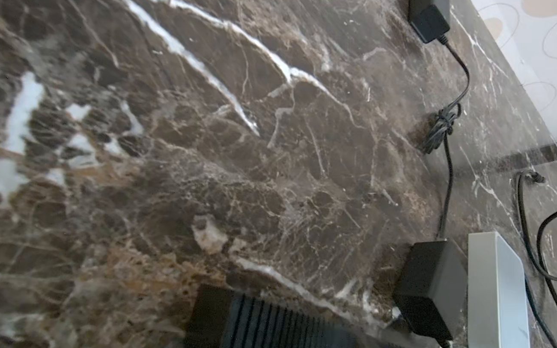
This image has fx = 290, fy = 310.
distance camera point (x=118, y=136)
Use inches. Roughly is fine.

4

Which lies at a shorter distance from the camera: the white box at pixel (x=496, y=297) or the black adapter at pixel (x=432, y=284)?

black adapter

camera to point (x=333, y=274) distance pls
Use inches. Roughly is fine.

6

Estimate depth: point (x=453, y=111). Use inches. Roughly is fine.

13

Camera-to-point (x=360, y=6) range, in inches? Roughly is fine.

10

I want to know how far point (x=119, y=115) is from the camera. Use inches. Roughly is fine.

4

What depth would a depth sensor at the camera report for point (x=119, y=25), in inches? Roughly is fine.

5

